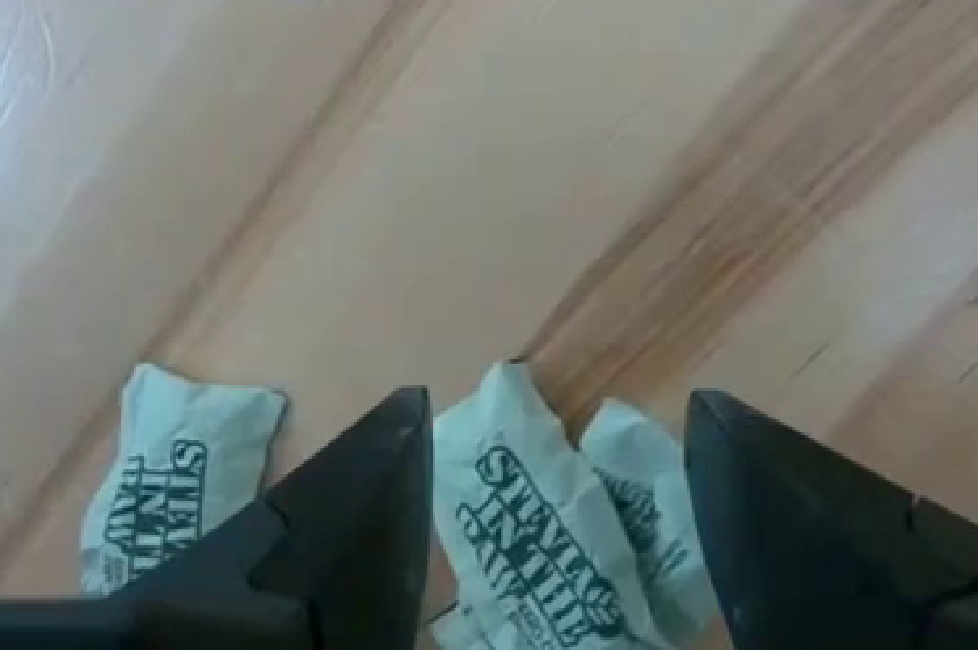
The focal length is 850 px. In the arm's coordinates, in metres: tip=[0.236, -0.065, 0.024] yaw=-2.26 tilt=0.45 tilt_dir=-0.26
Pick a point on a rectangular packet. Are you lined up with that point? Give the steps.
Rectangular packet: pixel (525, 515)
Where the gripper would land: (583, 404)
Gap right in the image ≈ -0.008 m
Gap up in the image ≈ -0.017 m
Image right, in the arm's axes = (cos(yaw), sin(yaw)) = (cos(-2.26), sin(-2.26)) = (-0.636, -0.772)
Image up, in the arm's axes = (-sin(yaw), cos(yaw)) = (0.772, -0.636)
Move = gap right × image right + gap up × image up = -0.008 × (-0.636, -0.772) + (-0.017) × (0.772, -0.636) = (-0.008, 0.017) m
Target = tip + move = (0.236, -0.065) + (-0.008, 0.017) = (0.228, -0.048) m
Length of the move = √((-0.008)² + 0.017²) = 0.019 m
Lined up (within 0.02 m)? 0.019 < 0.02, so yes
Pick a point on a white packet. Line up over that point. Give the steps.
White packet: pixel (630, 449)
Where the gripper would land: (583, 404)
Gap right in the image ≈ 0.008 m
Gap up in the image ≈ -0.006 m
Image right, in the arm's axes = (cos(yaw), sin(yaw)) = (cos(-2.26), sin(-2.26)) = (-0.636, -0.772)
Image up, in the arm's axes = (-sin(yaw), cos(yaw)) = (0.772, -0.636)
Move = gap right × image right + gap up × image up = 0.008 × (-0.636, -0.772) + (-0.006) × (0.772, -0.636) = (-0.010, -0.002) m
Target = tip + move = (0.236, -0.065) + (-0.010, -0.002) = (0.226, -0.067) m
Length of the move = √((-0.010)² + (-0.002)²) = 0.010 m
Lined up before the move (within 0.02 m)? 0.010 < 0.02, so yes
